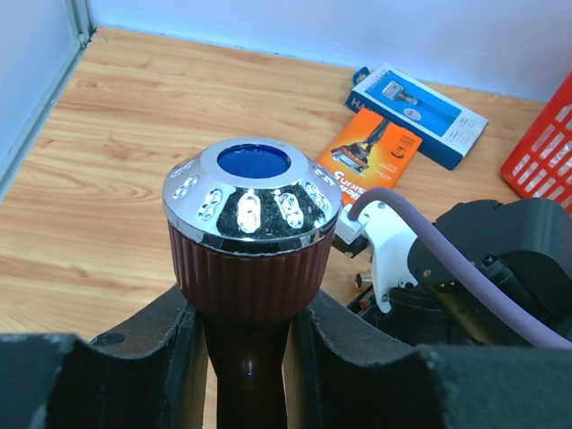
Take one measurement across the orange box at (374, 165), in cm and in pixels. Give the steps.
Physical span: about 10.3 cm
Endpoints: (339, 134), (395, 183)
Apparent span = sqrt((395 - 339)^2 + (183 - 134)^2) = 74 px
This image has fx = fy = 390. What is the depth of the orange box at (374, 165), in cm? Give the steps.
Distance from the camera = focal length * physical span / apparent span = 390 * 10.3 / 74 = 54.3 cm
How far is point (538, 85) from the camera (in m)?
0.71
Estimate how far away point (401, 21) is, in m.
0.64
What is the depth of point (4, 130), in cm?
48.5
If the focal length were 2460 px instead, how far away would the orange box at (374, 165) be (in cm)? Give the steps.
Distance from the camera = focal length * physical span / apparent span = 2460 * 10.3 / 74 = 342.4 cm
